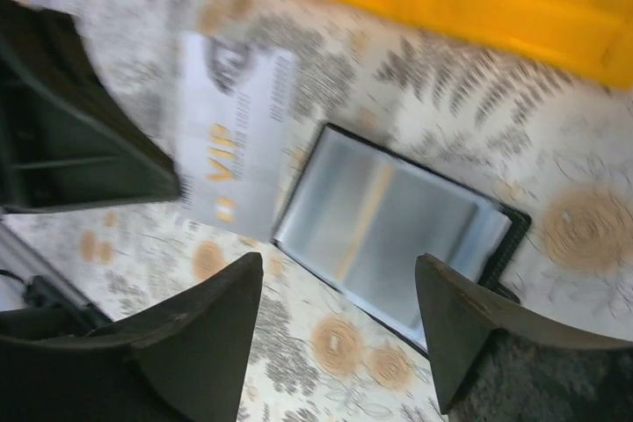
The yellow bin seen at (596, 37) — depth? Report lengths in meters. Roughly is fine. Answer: 0.17 meters
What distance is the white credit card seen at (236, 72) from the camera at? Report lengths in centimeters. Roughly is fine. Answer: 16 centimeters
